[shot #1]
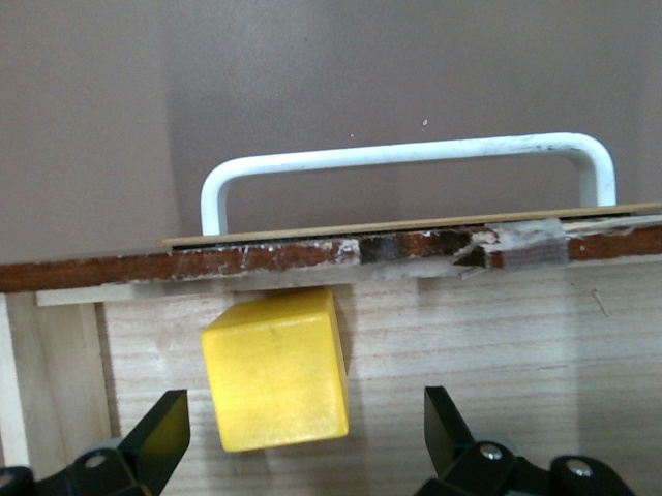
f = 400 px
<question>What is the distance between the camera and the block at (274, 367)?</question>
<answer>14.6 cm</answer>
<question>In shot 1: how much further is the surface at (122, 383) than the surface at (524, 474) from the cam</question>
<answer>10.1 cm</answer>
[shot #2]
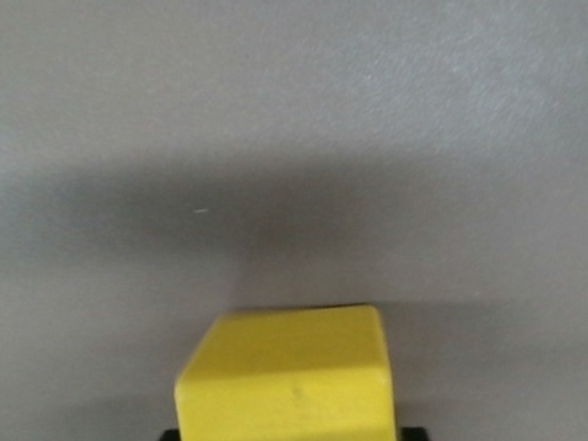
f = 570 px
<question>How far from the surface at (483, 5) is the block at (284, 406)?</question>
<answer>12.3 cm</answer>
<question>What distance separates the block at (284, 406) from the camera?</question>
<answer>12.9 cm</answer>
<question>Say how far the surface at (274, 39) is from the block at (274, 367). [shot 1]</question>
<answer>24.3 cm</answer>
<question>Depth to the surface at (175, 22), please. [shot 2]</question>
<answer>16.8 cm</answer>
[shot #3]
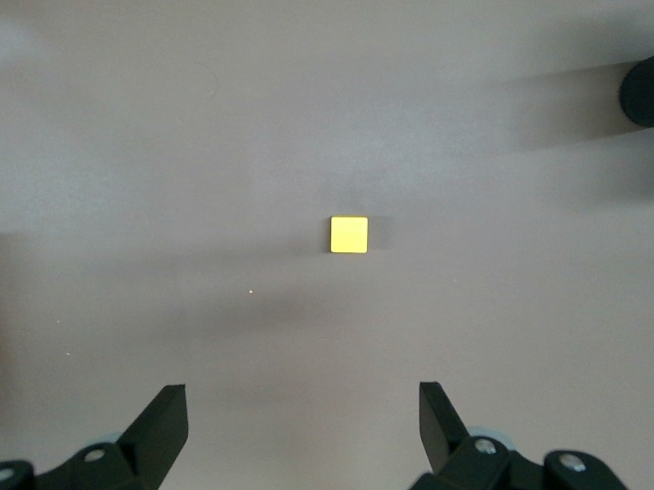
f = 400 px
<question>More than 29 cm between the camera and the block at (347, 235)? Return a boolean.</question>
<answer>True</answer>
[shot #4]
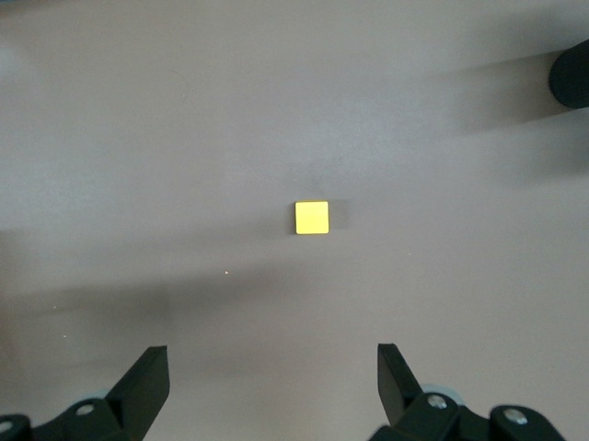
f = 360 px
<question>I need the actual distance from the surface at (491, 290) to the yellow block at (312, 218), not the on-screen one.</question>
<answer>33.9 cm</answer>
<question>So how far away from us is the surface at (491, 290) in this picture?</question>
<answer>61.0 cm</answer>
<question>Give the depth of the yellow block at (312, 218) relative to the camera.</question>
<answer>56.2 cm</answer>
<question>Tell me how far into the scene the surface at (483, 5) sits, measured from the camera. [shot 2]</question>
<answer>16.0 cm</answer>
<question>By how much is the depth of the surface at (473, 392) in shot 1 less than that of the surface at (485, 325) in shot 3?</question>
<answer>41.3 cm</answer>
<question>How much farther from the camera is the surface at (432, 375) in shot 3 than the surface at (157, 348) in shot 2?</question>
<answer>44.4 cm</answer>
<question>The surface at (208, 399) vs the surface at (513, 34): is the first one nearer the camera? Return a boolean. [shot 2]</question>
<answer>True</answer>
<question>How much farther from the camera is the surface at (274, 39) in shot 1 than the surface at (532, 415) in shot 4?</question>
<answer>19.4 cm</answer>
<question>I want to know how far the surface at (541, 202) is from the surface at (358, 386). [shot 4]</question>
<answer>44.6 cm</answer>
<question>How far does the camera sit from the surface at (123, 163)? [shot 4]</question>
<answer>59.2 cm</answer>
